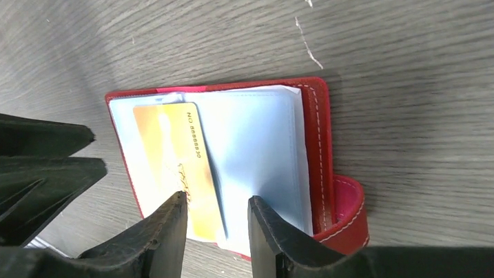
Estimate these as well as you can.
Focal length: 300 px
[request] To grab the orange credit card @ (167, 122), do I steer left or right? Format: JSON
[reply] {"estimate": "left"}
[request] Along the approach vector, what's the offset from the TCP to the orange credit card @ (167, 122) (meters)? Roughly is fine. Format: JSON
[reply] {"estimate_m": 0.04}
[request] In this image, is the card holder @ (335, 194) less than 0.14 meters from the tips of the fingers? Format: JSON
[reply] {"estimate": true}
